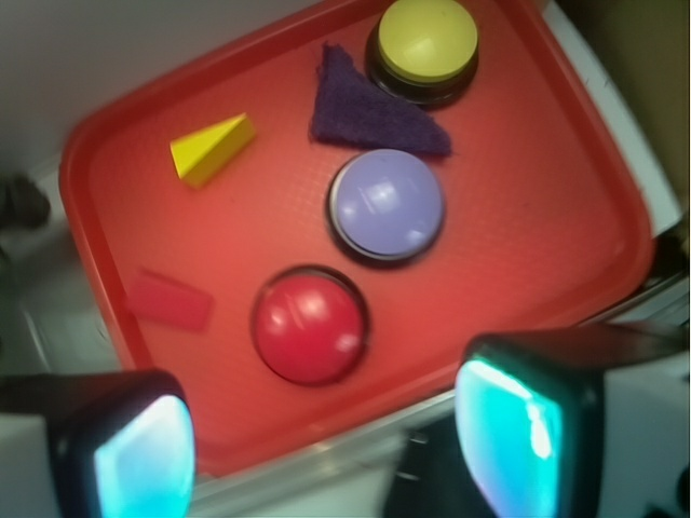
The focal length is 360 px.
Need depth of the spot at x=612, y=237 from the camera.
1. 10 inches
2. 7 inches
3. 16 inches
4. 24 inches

1.

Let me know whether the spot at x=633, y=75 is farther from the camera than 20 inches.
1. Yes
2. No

2.

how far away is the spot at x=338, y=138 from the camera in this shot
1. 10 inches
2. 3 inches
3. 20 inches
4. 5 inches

1.

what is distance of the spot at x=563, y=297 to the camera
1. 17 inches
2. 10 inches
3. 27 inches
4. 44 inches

2.

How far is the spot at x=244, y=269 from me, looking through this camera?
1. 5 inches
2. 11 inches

2.

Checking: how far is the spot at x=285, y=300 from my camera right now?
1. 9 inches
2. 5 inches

1.

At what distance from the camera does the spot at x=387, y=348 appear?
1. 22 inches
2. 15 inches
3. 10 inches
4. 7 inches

3.

